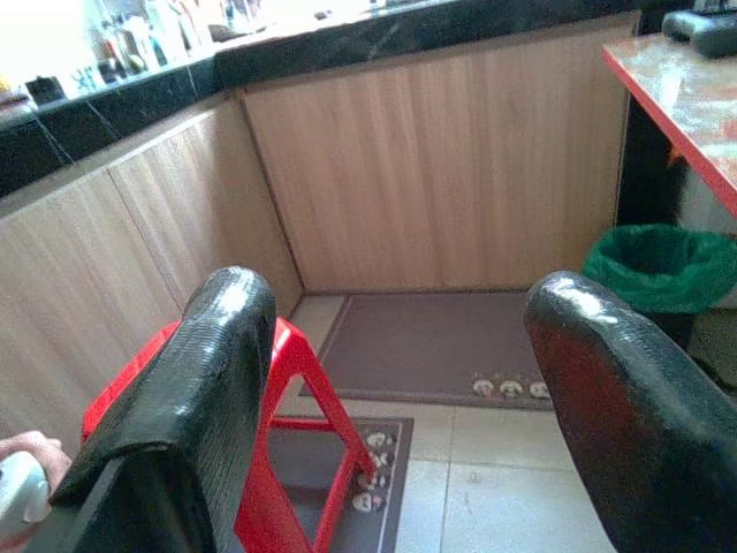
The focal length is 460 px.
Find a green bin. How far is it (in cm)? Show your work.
Position in the image: (663, 264)
Opposite edges: (617, 227), (719, 300)
Span in pixels = √((719 - 617)² + (300 - 227)²) = 125 px
Real span ≈ 25.5 cm
Distance from the camera = focal length · real span / span in pixels = 460 · 25.5 / 125 = 93.8 cm
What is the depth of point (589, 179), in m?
1.15
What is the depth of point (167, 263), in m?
0.98
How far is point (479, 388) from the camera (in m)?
1.13
